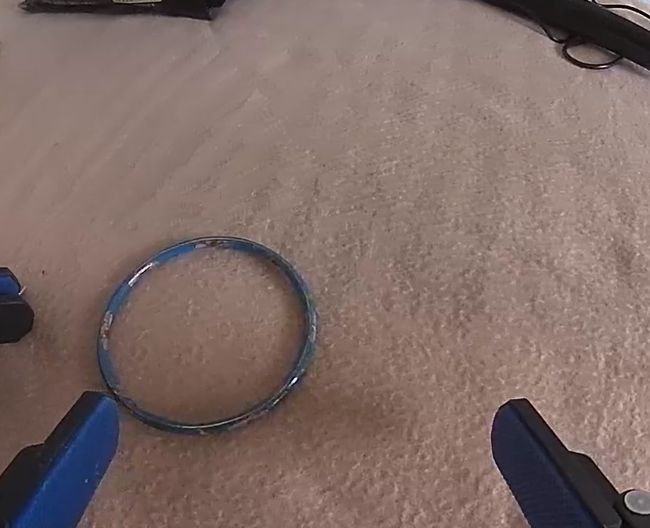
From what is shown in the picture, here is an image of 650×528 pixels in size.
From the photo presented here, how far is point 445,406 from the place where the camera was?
0.133 meters

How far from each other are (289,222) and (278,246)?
1.2cm

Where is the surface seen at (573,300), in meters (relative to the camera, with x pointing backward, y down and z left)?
(-0.153, 0.013, -0.088)

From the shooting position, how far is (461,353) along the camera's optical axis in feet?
0.468

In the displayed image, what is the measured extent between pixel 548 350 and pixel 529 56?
202 mm

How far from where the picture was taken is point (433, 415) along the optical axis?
5.16 inches

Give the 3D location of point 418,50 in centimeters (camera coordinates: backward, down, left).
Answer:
(-25.7, -12.4, -5.5)

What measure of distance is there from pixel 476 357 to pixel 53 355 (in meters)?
0.138

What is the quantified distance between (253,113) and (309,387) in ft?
0.451

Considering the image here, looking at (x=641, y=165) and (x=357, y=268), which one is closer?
(x=357, y=268)

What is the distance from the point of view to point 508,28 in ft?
0.931

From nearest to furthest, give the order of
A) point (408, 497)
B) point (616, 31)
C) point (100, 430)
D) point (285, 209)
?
point (100, 430), point (408, 497), point (285, 209), point (616, 31)

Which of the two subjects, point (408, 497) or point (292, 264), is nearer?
point (408, 497)

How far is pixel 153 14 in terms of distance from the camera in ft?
0.995

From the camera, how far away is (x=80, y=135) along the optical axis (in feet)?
0.697

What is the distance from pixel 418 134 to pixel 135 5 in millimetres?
240

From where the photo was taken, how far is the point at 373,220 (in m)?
0.175

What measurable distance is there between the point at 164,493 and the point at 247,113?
0.168m

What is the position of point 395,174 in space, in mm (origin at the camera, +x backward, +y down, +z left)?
(-190, -36, -28)

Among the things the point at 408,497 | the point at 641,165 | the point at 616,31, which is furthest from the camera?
the point at 616,31

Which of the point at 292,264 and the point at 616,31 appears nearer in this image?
the point at 292,264

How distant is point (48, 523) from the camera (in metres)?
0.068

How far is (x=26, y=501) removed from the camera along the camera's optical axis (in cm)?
6.3
